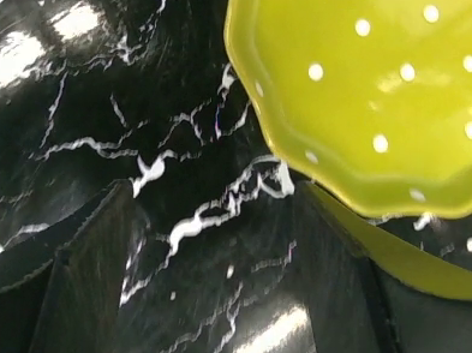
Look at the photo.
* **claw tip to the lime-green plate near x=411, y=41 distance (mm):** 142
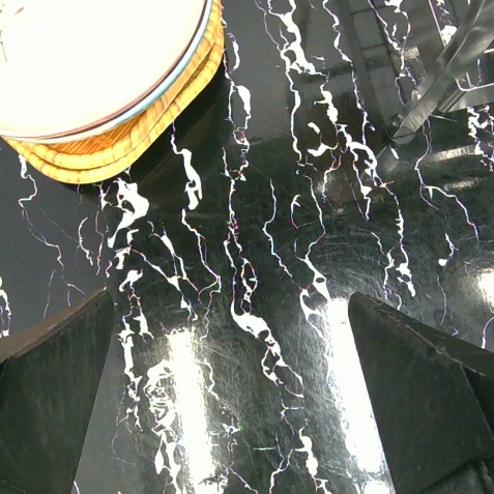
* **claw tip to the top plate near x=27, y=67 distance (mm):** 225
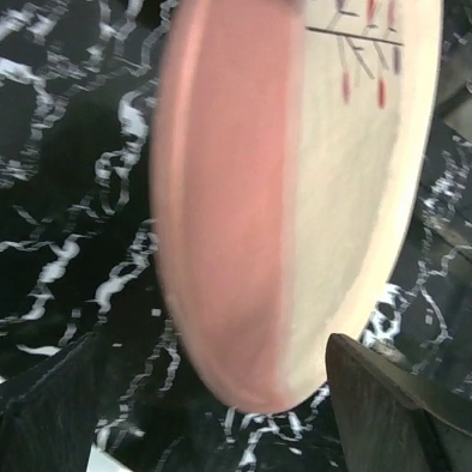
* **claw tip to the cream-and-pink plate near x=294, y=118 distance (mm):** 79
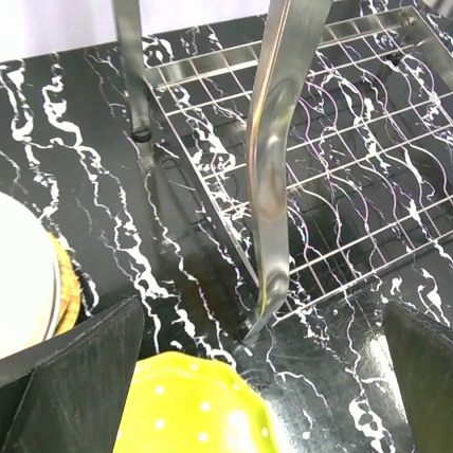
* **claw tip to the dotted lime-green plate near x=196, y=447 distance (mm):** 263
